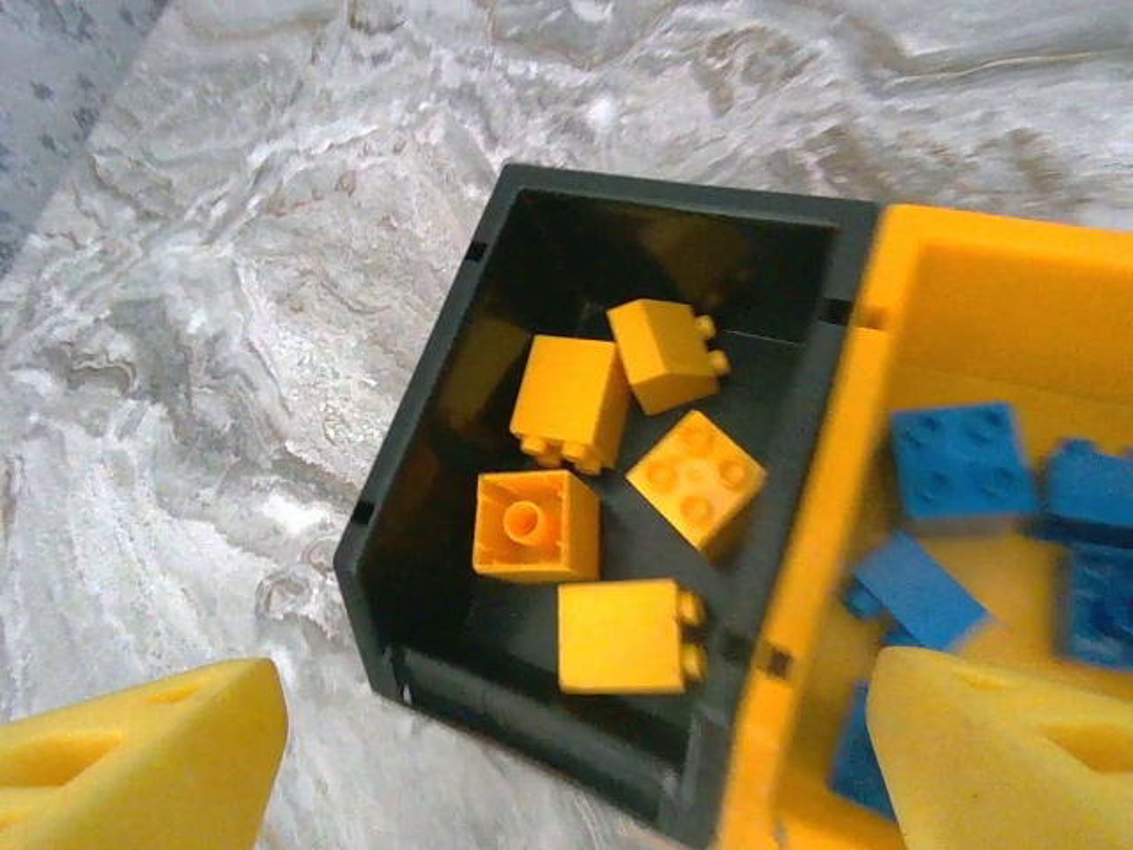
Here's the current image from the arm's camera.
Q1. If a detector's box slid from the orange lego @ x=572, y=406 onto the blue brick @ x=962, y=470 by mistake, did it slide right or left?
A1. right

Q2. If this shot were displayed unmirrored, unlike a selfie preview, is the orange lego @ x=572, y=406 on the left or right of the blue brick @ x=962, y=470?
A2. left

